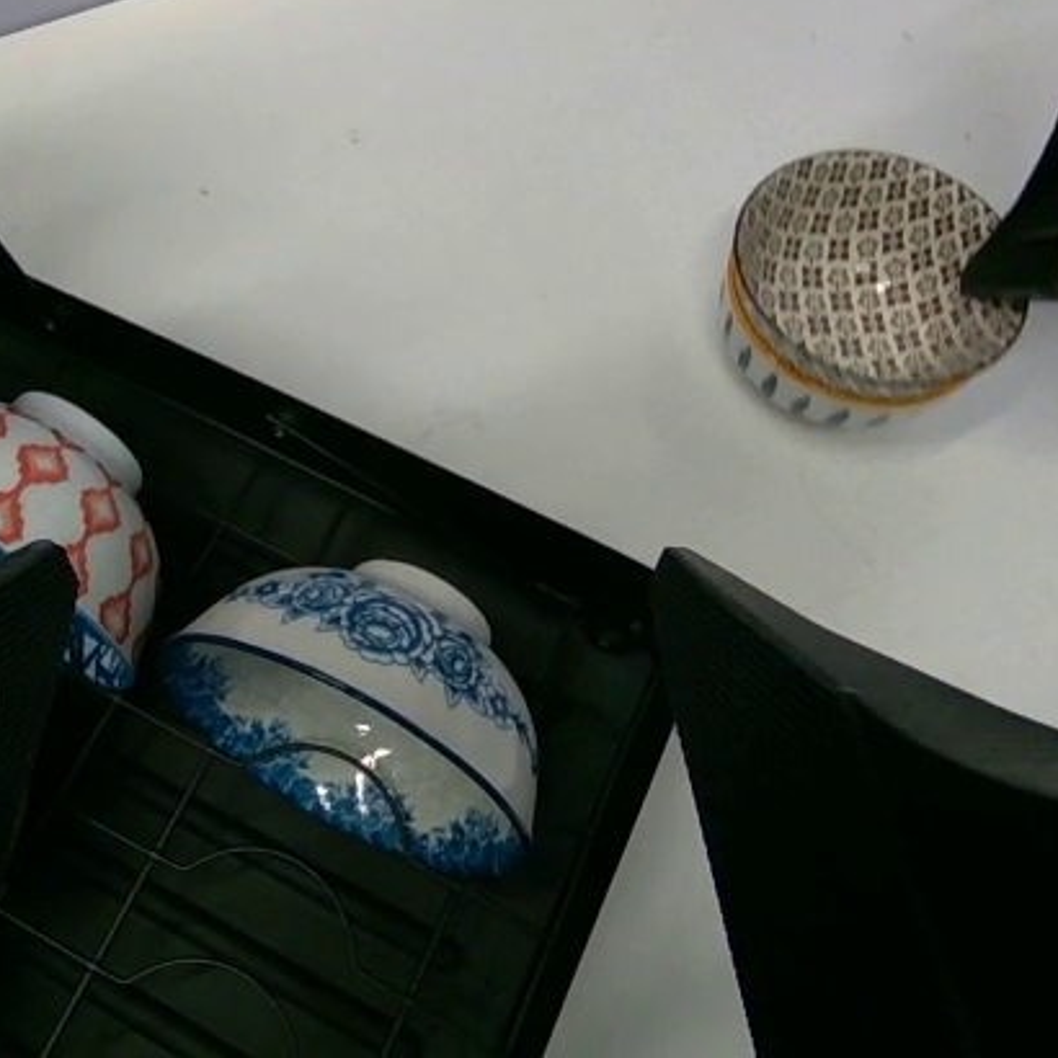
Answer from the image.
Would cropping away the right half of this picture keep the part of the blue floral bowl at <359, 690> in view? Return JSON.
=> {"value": "yes"}
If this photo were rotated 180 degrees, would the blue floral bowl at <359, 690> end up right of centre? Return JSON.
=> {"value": "yes"}
